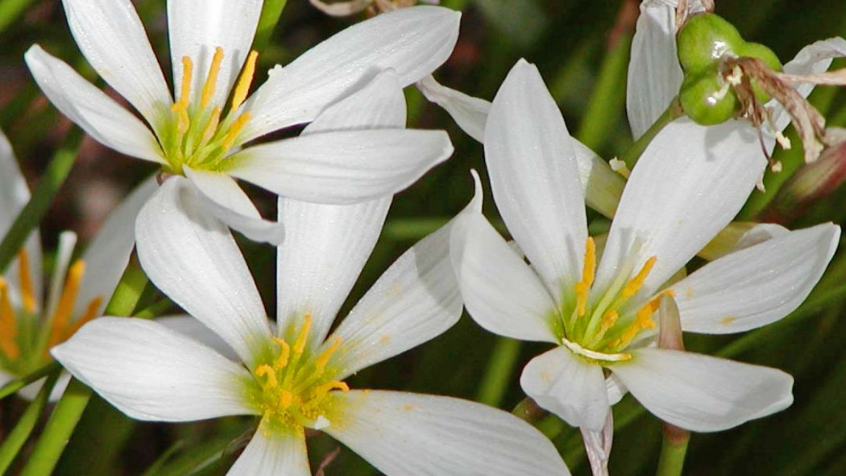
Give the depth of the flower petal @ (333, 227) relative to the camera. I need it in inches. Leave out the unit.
8.9
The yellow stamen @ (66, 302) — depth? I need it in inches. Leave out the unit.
11.2
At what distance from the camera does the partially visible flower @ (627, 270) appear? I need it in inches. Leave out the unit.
9.1
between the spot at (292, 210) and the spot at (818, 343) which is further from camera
spot at (818, 343)
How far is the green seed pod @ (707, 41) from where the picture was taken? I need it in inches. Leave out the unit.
8.5
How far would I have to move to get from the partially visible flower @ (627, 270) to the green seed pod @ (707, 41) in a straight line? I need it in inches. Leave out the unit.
1.2
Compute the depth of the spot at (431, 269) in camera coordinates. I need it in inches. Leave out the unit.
8.7
